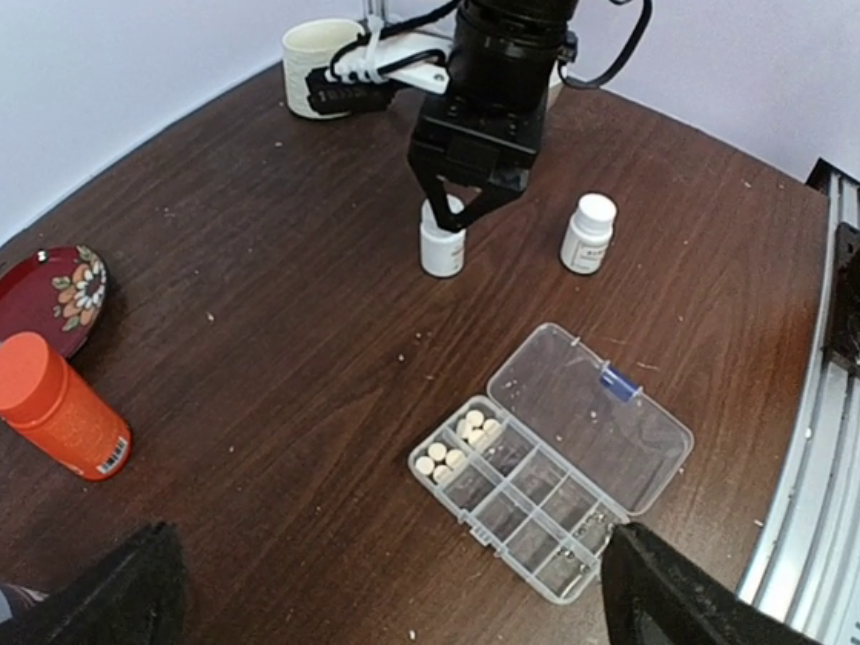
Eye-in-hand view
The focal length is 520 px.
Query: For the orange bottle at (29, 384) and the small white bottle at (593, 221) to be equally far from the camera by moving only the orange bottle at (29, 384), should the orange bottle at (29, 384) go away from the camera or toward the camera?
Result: Away from the camera.
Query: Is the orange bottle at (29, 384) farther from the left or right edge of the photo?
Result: Right.
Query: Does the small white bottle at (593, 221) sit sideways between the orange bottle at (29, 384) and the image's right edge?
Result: Yes.
